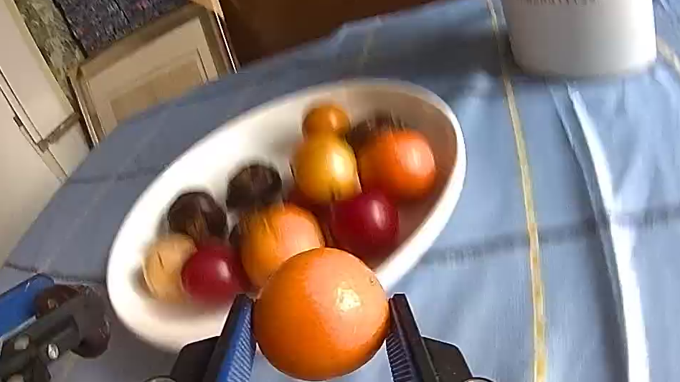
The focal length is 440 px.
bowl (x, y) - column 204, row 166
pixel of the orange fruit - column 321, row 314
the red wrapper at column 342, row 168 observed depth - Not found
